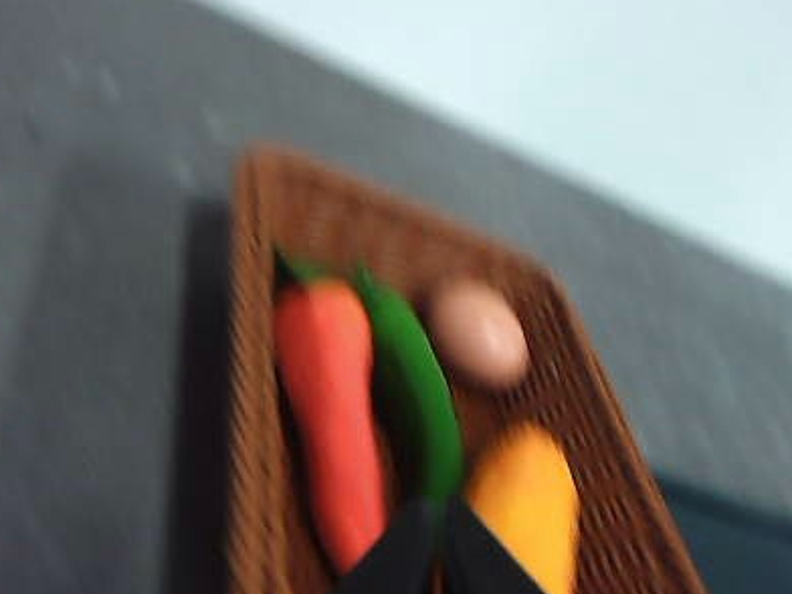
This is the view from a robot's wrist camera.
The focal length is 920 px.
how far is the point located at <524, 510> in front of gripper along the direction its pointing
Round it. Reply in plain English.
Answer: That'd be 19 centimeters.
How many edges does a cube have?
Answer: Twelve
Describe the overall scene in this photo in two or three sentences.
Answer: A brown woven basket sits on a dark grey surface, holding a long red item, a curved green pepper, a pinkish egg-shaped item and a yellow item. The dark tips of a gripper reach in from the bottom edge. The picture is tilted and blurry, with a pale area at the top right.
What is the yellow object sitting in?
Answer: A brown woven basket
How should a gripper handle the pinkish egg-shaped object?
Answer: Close on it slowly and gently around its middle, since it is rounded and might be fragile.
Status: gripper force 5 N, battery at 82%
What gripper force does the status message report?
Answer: 5 N
